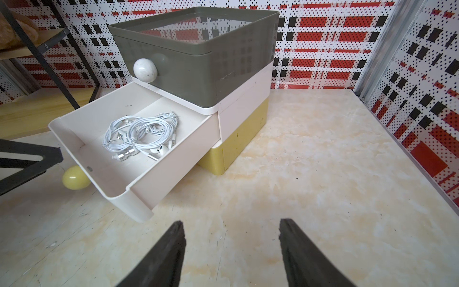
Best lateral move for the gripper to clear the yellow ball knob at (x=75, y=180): right.
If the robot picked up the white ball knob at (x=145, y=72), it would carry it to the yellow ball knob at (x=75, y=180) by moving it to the left in the frame.
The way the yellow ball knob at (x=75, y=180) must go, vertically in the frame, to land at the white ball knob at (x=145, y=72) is up.
